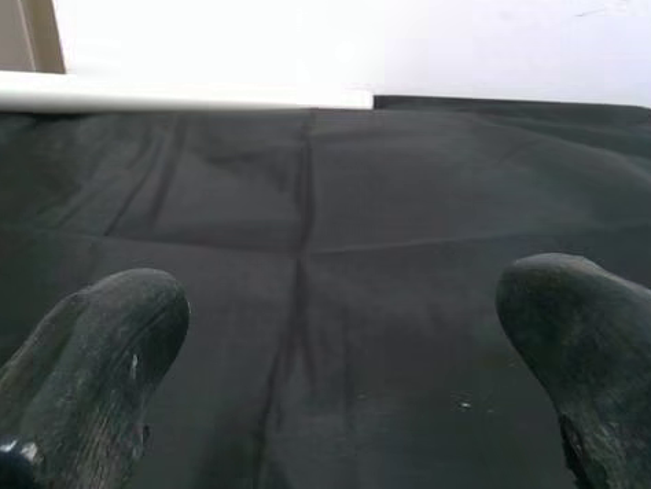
Question: Work out whether the point at [287, 172] or the point at [95, 392] is the more distant one.
Answer: Probably the point at [287, 172].

Question: Along the camera's viewing axis, how much farther is the point at [405, 179] than the point at [271, 344]? Report lengths in centimetres.
Answer: It's 14.1 cm deeper.

Question: At what distance from the camera does the point at [88, 235] appear? Report lengths in centimetres.
Answer: I'd say 31.1 cm.

Question: When you look at this picture and think about how far things are from the camera, which would you say is nearer, the point at [96, 403] or the point at [250, 236]?
Answer: The point at [96, 403], by the look of it.

